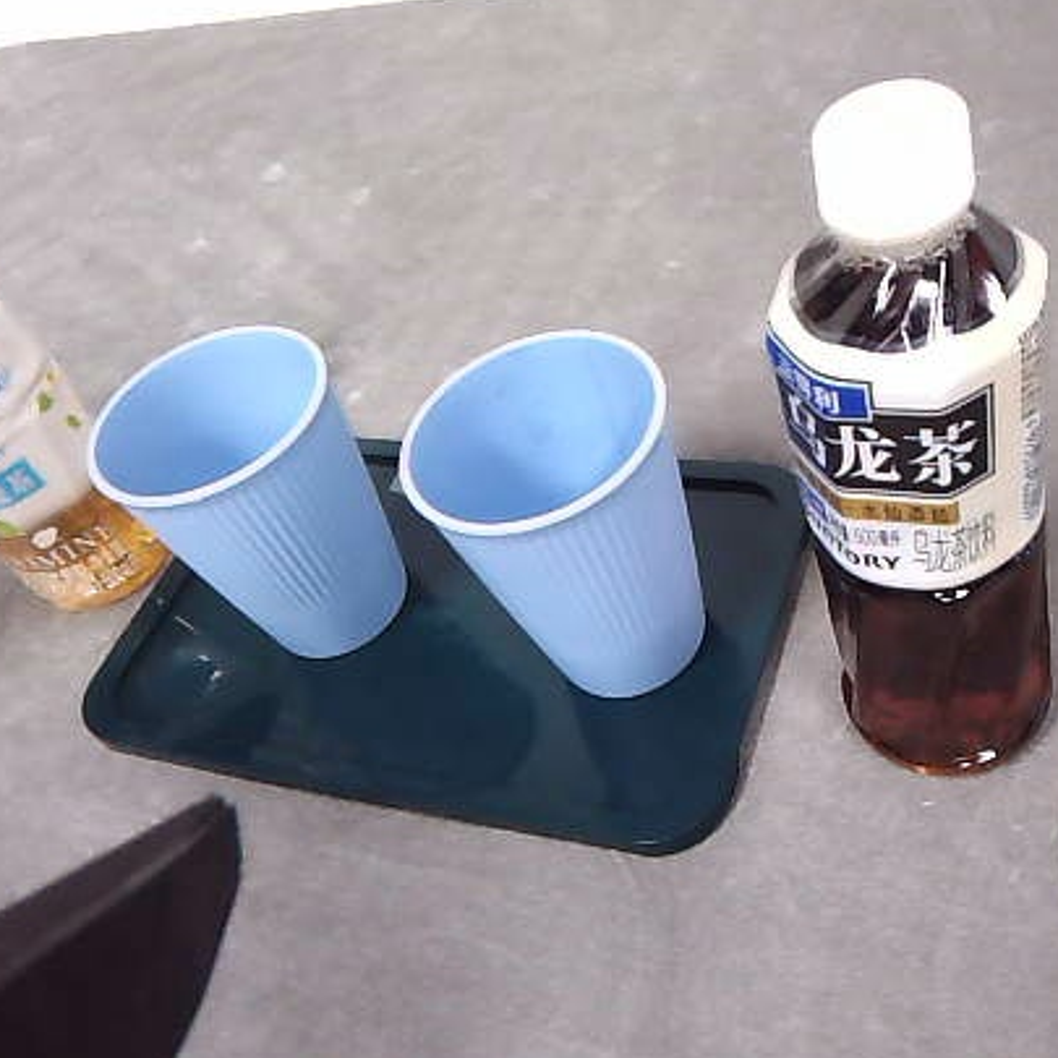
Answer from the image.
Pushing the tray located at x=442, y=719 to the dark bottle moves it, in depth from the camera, closer
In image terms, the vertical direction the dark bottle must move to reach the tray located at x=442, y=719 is down.
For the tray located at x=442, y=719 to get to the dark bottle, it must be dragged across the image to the right.
